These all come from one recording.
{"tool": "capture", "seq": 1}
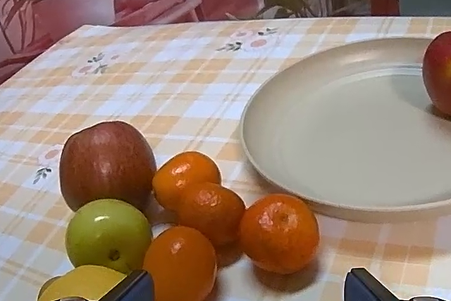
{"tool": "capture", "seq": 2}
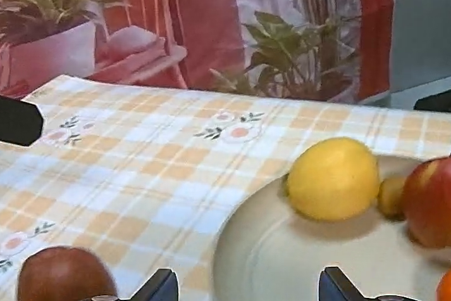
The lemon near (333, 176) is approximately 6.5 cm in width.
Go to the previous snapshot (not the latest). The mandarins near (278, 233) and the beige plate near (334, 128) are 12.1 cm apart.
